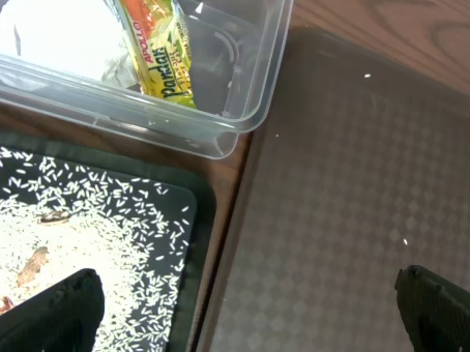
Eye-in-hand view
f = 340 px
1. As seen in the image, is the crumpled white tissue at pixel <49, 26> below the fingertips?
no
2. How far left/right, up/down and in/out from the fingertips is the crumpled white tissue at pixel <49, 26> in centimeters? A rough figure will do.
left: 16 centimetres, up: 6 centimetres and forward: 22 centimetres
